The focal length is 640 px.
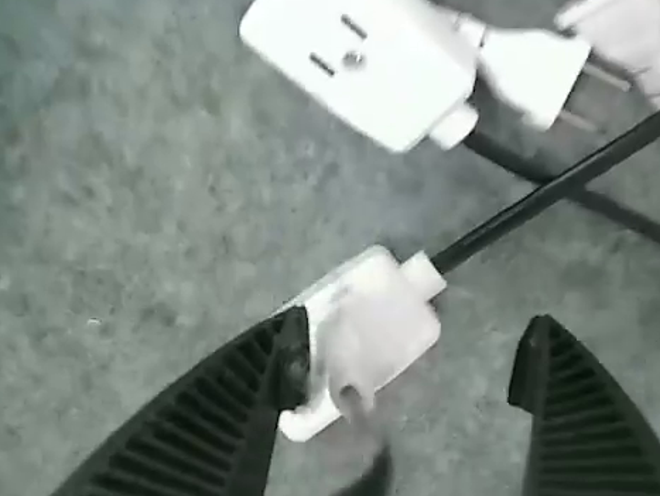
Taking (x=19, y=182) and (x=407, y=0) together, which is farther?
(x=19, y=182)

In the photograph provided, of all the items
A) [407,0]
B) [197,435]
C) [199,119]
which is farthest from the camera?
[199,119]

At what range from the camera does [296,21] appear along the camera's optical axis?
0.138 meters

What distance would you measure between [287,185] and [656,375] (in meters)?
0.122

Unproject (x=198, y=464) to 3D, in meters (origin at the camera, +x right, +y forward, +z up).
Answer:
(-0.018, 0.091, -0.030)

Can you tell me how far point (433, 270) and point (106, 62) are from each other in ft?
0.324

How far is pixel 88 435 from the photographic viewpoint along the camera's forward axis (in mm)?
192

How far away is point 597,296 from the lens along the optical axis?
7.21 inches

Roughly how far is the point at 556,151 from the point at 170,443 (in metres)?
0.125

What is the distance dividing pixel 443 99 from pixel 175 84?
0.069 meters

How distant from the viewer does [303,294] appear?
17.3cm

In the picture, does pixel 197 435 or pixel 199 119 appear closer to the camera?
pixel 197 435

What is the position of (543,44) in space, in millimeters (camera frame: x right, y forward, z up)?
(52, 153, 49)

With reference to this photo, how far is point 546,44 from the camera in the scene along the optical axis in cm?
15.3

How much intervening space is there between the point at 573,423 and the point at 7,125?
0.488 feet

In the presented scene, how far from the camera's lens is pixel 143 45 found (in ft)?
0.527

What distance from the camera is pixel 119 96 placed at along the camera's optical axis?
0.539ft

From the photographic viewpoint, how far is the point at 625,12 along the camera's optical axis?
5.73 inches

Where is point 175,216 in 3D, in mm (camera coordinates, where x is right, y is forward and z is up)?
(-42, 174, 8)

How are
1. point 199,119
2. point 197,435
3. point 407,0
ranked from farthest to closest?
point 199,119 > point 407,0 > point 197,435

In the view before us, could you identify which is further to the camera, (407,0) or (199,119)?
(199,119)

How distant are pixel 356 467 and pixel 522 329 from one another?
0.210 feet

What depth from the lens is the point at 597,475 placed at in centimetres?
8.5
